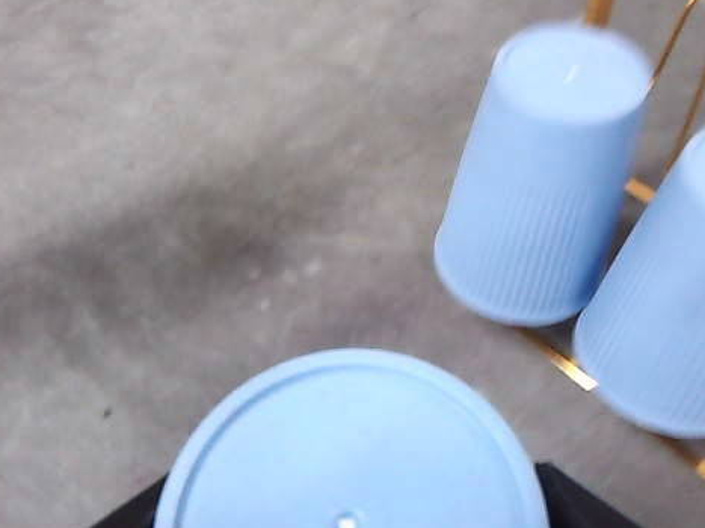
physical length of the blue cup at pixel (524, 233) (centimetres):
12.6
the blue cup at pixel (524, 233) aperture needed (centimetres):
6.4
